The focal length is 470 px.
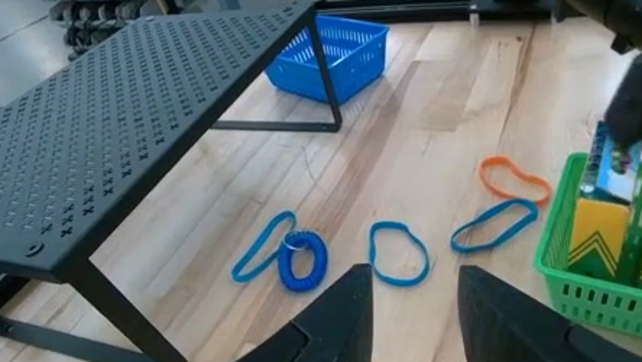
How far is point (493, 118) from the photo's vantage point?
0.47 m

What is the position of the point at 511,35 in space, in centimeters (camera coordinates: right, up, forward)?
(24.8, 19.0, 59.6)

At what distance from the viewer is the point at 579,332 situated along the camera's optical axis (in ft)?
0.22

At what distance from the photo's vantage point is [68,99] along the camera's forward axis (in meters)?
0.41

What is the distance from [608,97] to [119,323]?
467 millimetres

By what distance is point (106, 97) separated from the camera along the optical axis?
38.9 centimetres

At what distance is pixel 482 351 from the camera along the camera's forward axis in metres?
0.08

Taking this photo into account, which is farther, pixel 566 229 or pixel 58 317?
pixel 58 317

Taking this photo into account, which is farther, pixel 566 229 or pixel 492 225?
pixel 492 225

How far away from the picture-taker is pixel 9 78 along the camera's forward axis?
3529mm

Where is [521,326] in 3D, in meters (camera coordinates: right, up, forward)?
(0.032, -0.023, 0.069)

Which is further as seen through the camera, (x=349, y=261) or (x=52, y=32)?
(x=52, y=32)

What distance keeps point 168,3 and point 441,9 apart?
2584 mm

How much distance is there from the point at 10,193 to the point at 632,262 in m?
0.38

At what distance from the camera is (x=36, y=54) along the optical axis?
12.268 ft

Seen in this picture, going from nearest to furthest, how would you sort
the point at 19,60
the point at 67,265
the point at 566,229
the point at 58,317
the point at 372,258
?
the point at 67,265 → the point at 566,229 → the point at 372,258 → the point at 58,317 → the point at 19,60

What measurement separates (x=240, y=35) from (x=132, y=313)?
24.8cm

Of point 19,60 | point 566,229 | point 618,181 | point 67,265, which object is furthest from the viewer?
point 19,60

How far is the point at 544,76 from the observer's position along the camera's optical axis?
50.3 centimetres

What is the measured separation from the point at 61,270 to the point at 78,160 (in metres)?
0.10

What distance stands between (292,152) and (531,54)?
309 millimetres

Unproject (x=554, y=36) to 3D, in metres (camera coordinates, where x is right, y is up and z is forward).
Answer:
(0.292, 0.180, 0.563)

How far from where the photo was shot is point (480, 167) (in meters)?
0.41
